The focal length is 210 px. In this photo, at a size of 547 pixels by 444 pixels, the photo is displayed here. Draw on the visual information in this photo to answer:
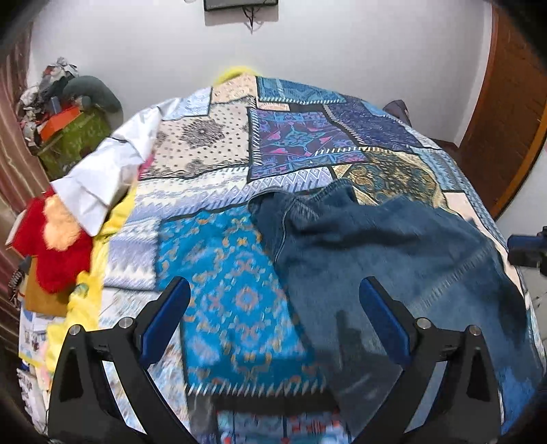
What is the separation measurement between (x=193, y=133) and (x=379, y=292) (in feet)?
1.546

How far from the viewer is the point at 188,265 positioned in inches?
10.25

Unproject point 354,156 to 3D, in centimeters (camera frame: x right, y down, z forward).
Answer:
(13.4, -10.6, 31.8)

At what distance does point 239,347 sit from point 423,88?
6.306 feet

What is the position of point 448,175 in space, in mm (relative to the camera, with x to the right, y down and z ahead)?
(386, -99, 336)

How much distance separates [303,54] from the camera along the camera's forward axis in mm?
977

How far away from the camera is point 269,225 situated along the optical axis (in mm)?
244

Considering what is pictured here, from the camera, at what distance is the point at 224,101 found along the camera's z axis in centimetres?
48.6

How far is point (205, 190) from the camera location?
12.71 inches

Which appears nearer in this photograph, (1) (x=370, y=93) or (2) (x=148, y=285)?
(2) (x=148, y=285)

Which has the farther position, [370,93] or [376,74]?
[370,93]

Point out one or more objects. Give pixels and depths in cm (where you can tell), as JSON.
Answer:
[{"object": "wooden door", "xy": [506, 113]}, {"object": "red toy", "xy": [51, 253]}, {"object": "quilt", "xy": [236, 301], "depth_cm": 25.3}, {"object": "white cloth", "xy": [103, 178], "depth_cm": 35.3}, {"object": "wall", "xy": [342, 51], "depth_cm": 94.9}]

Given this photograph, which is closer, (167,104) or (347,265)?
(347,265)

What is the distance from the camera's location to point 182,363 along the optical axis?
199 mm

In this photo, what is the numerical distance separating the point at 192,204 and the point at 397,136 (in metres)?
0.462

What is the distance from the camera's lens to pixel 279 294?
0.827 ft

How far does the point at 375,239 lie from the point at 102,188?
506 mm

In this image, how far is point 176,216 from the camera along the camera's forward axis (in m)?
0.289
